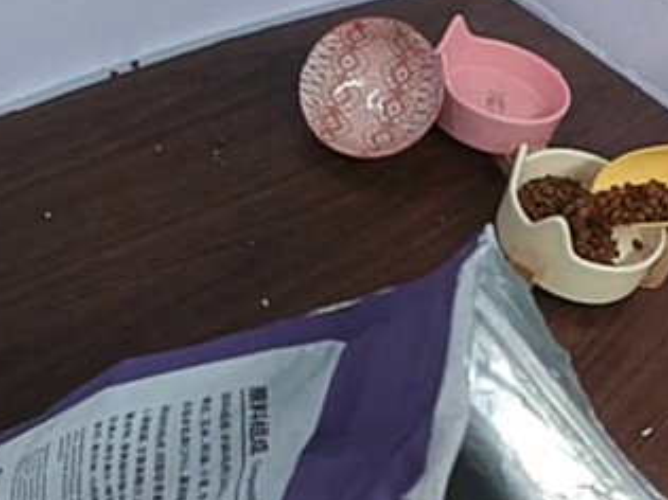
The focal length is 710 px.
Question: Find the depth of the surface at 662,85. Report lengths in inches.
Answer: about 30.6 in

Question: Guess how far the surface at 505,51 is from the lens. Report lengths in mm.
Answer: about 637 mm

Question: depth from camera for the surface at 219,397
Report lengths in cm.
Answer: about 16.6 cm

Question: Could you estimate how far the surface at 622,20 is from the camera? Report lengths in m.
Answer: about 0.786 m

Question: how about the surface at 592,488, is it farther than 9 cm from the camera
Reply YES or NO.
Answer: YES

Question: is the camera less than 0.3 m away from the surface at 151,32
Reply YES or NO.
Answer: NO

